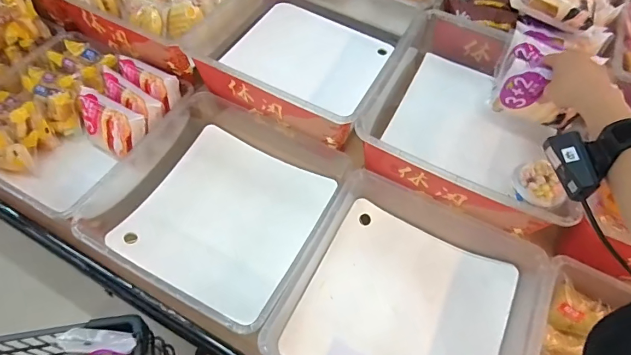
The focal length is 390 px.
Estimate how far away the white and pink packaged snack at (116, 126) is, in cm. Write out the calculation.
Edge pixels: (78, 98), (145, 134)
Real size ≈ 12.6 cm
Apparent size = sqrt((145 - 78)^2 + (134 - 98)^2) = 76 px
Distance = focal length * real size / apparent size = 390 * 12.6 / 76 = 64.7 cm
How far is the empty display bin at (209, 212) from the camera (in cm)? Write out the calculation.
Edge pixels: (107, 173), (287, 277)
Real size ≈ 32.8 cm
Apparent size = sqrt((287 - 107)^2 + (277 - 173)^2) = 208 px
Distance = focal length * real size / apparent size = 390 * 32.8 / 208 = 61.5 cm
